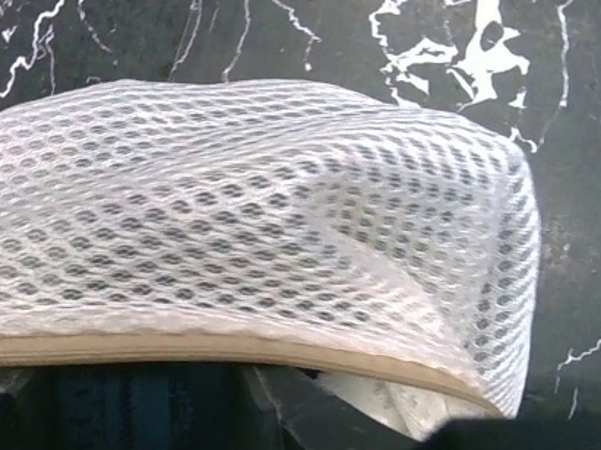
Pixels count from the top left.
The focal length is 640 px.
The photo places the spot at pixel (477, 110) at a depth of 219mm.
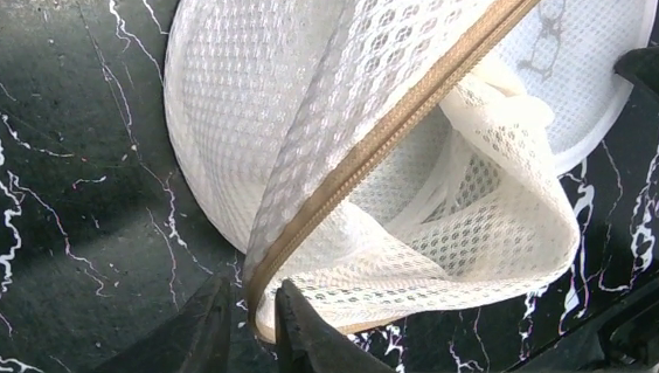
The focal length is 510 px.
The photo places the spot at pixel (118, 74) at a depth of 188mm.
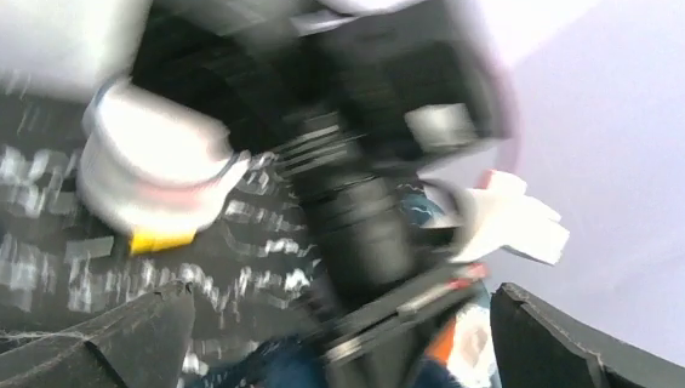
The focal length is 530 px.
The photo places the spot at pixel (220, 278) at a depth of 652mm.
